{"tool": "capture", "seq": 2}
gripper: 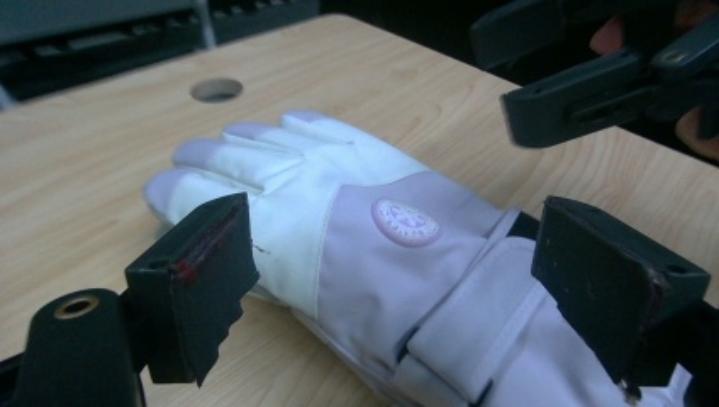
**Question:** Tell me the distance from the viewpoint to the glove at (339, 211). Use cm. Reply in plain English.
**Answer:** Relative to the camera, the glove at (339, 211) sits at a depth of 15.4 centimetres.

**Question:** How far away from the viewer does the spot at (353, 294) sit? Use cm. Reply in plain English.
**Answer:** Looking through the camera, the spot at (353, 294) is about 14.2 centimetres away.

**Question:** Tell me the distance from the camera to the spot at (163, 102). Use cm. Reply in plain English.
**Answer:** The depth of the spot at (163, 102) is 34.1 centimetres.

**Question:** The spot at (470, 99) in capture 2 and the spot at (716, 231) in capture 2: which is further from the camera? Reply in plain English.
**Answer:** Out of the spot at (470, 99) in capture 2 and the spot at (716, 231) in capture 2, the one further from the camera is the spot at (470, 99) in capture 2.

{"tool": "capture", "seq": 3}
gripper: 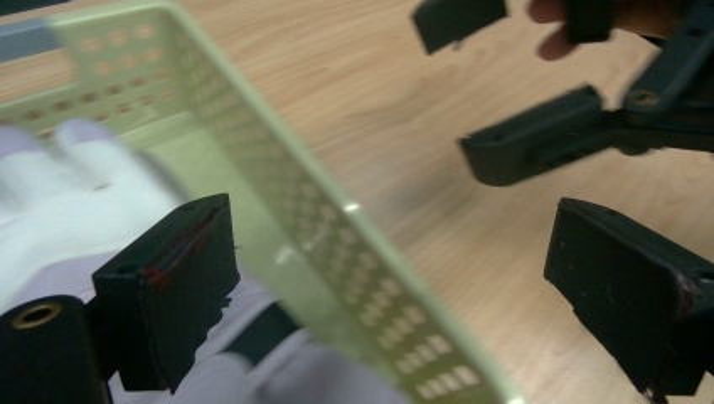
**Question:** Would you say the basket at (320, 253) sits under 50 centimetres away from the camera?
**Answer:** yep

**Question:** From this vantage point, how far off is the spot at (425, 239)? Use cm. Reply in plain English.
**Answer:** The spot at (425, 239) sits 25.3 centimetres from the camera.

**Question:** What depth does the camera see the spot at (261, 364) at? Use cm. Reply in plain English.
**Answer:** The spot at (261, 364) appears at a camera distance of 13.6 centimetres.

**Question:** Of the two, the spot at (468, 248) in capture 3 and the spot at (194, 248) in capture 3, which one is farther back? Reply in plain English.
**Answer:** Checking the spot at (468, 248) in capture 3 against the spot at (194, 248) in capture 3, the farther from the camera turns out to be the spot at (468, 248) in capture 3.

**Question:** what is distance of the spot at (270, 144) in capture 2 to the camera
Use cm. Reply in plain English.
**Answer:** From the lens, the spot at (270, 144) in capture 2 is about 19.6 centimetres away.

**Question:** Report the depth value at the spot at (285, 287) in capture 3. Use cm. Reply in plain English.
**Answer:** Relative to the camera, the spot at (285, 287) in capture 3 sits at a depth of 21.9 centimetres.

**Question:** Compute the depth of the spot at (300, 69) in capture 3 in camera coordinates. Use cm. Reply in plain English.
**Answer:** Seen from the camera, the spot at (300, 69) in capture 3 lies at a depth of 32.9 centimetres.

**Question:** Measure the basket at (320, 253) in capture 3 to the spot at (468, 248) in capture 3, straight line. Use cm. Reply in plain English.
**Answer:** Measured point to point, the basket at (320, 253) in capture 3 and the spot at (468, 248) in capture 3 are 11.0 centimetres apart.

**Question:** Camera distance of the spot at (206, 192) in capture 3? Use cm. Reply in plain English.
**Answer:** The range from the camera to the spot at (206, 192) in capture 3 is 24.6 centimetres.

